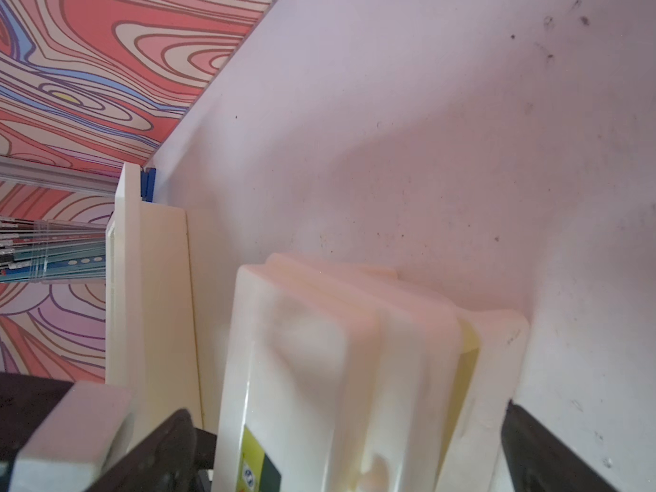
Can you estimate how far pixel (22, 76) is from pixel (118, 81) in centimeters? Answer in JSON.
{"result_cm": 12.0}
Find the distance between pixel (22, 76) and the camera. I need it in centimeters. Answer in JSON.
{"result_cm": 47.3}
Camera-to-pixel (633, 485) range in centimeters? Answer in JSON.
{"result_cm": 11.6}
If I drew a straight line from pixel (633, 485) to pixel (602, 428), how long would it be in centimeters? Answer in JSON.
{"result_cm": 2.0}
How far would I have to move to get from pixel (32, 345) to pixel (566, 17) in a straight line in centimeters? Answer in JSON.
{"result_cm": 90.4}
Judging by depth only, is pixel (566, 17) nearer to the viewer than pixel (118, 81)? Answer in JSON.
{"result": true}
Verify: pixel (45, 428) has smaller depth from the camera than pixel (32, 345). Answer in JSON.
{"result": true}
